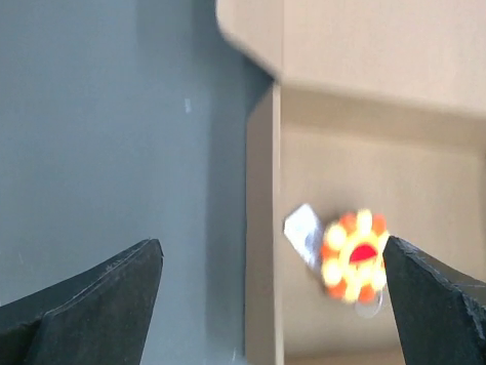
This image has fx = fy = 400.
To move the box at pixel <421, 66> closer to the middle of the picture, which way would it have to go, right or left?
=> Left.
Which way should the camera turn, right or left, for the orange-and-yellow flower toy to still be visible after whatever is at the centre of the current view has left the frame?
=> Right.
